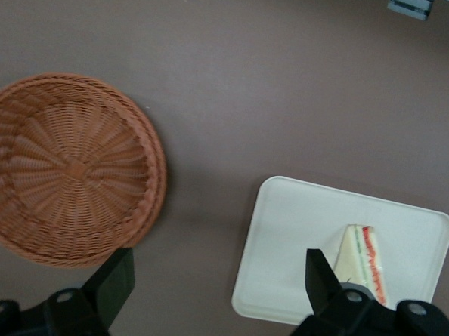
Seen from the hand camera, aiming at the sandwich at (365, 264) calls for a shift down.
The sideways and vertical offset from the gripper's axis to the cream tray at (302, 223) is 11.9 cm right and 12.3 cm down.
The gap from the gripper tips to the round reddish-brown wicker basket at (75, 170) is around 40.4 cm.
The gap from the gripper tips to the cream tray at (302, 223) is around 38.6 cm.
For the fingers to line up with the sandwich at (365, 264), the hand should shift 21.3 cm right.
